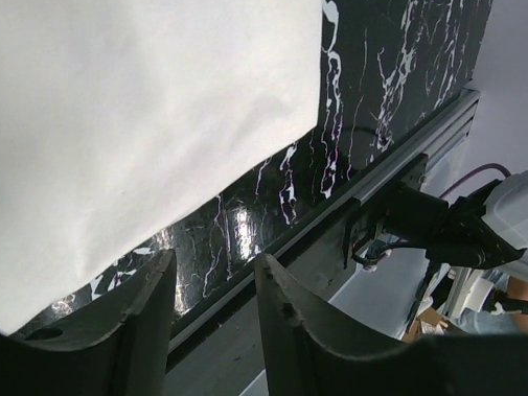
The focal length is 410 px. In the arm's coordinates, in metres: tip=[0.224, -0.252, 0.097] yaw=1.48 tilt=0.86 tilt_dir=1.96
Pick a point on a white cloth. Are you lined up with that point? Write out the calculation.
White cloth: pixel (75, 98)
Spot straight below the gripper: (89, 185)
Offset right in the picture ≈ -0.001 m
Offset up in the picture ≈ 0.044 m
Picture right, in the arm's axes = (cos(yaw), sin(yaw)) = (cos(1.48), sin(1.48)) = (0.091, 0.996)
Picture up, in the arm's axes = (-sin(yaw), cos(yaw)) = (-0.996, 0.091)
Move = offset right · picture right + offset up · picture up = -0.001 · (0.091, 0.996) + 0.044 · (-0.996, 0.091) = (-0.044, 0.003) m
Target = tip + move = (0.224, -0.252) + (-0.044, 0.003) = (0.180, -0.249) m
Distance to move = √((-0.044)² + 0.003²) = 0.044 m
Lined up (within 0.02 m)? 0.044 ≥ 0.02, so no
